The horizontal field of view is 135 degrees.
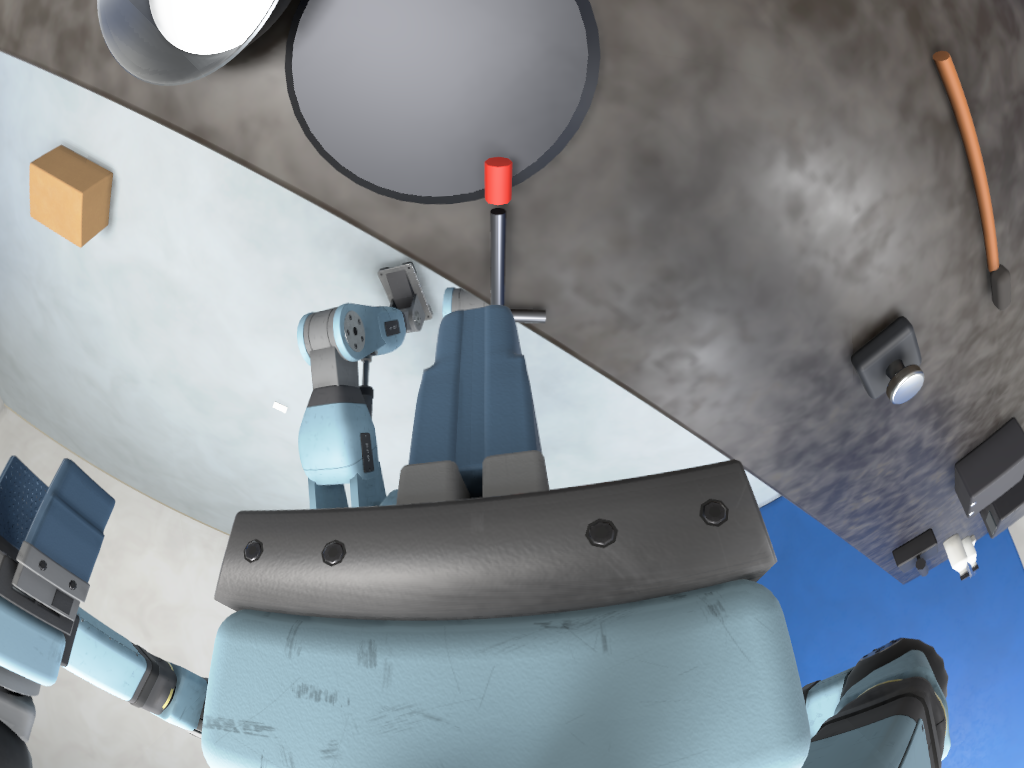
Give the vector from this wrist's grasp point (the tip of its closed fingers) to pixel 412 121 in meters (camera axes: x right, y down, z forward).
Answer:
(-0.050, -0.143, 0.084)

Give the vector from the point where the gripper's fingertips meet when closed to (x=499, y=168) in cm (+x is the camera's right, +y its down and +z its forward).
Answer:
(0.0, -11.2, 9.1)

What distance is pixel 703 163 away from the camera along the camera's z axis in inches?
9.41

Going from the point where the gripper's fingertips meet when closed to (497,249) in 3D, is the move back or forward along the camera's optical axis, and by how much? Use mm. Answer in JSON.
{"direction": "forward", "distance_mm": 142}

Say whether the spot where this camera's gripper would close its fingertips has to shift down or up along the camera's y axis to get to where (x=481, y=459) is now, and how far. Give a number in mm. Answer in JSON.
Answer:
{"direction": "down", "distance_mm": 23}

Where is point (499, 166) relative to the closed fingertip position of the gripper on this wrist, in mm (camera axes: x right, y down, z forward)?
(0, -113, 91)

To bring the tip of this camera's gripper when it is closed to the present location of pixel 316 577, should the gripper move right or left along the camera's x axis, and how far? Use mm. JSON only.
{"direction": "left", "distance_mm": 24}

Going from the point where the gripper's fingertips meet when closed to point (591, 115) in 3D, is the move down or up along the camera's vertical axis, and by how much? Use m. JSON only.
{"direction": "up", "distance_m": 0.152}

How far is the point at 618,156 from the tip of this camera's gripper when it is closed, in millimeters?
188

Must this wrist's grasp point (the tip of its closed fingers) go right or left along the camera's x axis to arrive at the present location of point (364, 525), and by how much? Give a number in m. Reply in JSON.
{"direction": "left", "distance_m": 0.017}

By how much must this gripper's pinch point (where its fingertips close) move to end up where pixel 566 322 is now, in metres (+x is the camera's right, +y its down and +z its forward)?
(0.050, -0.040, 0.206)

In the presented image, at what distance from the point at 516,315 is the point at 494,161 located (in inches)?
4.83

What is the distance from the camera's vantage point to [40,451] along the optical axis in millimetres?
2126

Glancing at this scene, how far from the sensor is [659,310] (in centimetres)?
32.6

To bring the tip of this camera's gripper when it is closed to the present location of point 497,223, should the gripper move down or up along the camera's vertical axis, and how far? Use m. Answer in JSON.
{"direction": "up", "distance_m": 0.091}

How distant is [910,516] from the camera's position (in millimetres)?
708

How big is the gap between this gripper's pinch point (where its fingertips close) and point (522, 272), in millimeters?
188

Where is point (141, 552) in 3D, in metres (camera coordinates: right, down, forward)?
(-3.045, 1.385, 2.462)
